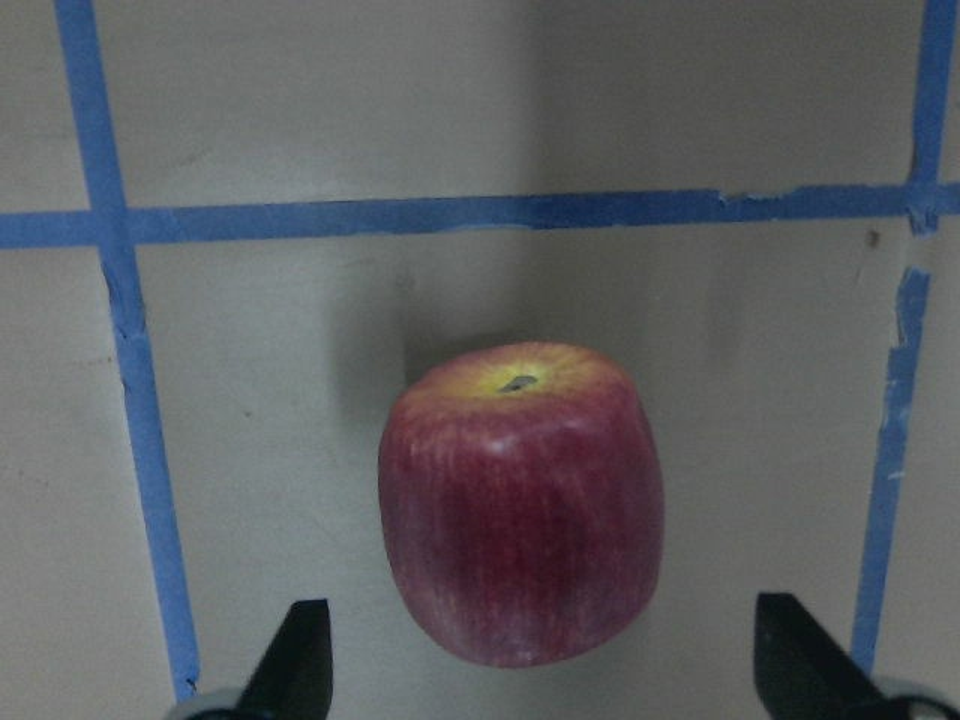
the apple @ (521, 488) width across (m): 0.070
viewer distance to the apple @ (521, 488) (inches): 6.0
